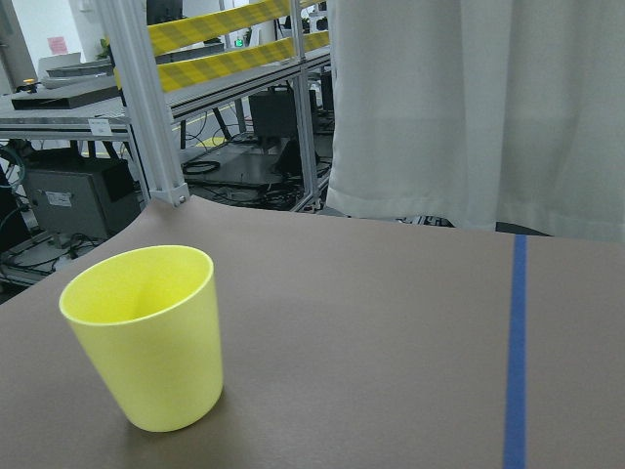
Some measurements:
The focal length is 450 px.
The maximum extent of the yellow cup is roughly 10.8 centimeters.
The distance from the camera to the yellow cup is 22.9 centimeters.
